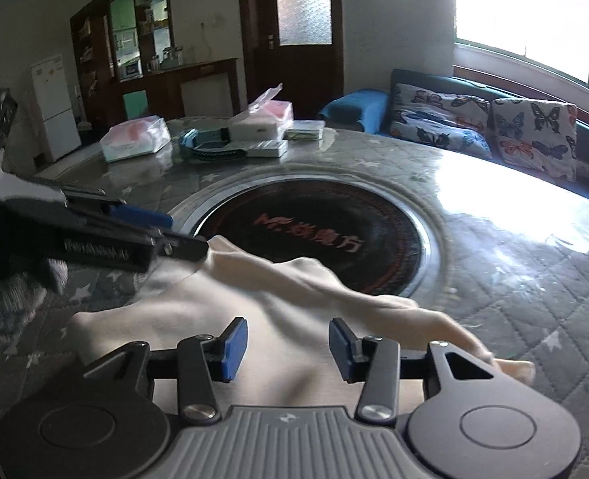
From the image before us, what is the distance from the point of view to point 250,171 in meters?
0.42

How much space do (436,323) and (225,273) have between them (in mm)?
154

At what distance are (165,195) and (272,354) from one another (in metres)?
0.29

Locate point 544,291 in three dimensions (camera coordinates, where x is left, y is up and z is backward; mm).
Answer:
(-238, -46, -208)

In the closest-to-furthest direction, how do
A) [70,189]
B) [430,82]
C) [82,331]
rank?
[82,331], [70,189], [430,82]

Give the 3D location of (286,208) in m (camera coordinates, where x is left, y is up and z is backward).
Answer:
(0.009, 0.035, -0.338)

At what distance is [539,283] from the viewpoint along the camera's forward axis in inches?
8.54

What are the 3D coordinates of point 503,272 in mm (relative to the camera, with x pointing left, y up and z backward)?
(-199, -29, -234)

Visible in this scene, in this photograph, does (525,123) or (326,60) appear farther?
(326,60)

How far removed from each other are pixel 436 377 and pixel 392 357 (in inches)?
0.70

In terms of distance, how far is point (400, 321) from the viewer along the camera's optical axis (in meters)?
0.17

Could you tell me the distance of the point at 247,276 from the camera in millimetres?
220

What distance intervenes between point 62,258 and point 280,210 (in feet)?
0.80

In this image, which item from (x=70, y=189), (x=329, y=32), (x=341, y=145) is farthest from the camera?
(x=329, y=32)

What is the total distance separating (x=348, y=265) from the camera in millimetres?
257

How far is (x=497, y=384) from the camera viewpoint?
0.06 m

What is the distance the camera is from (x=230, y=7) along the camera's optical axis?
1.93 meters

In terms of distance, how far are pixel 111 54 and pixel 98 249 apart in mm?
4624

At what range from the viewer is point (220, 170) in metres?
0.43

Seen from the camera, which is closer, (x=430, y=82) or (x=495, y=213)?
(x=495, y=213)

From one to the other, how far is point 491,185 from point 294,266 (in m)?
0.35

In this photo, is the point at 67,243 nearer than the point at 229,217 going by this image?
Yes

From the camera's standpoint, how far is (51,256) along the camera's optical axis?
0.11 m
